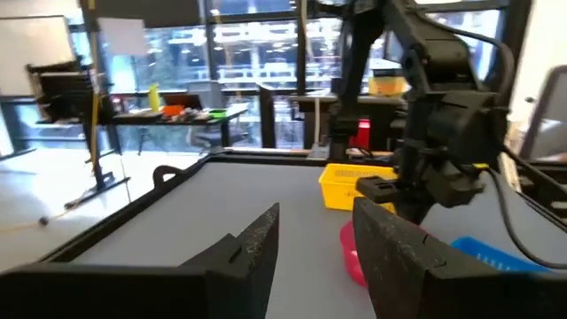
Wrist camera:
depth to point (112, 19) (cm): 312
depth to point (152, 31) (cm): 351
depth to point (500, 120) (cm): 30
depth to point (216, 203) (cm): 58
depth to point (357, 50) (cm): 60
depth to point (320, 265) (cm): 39
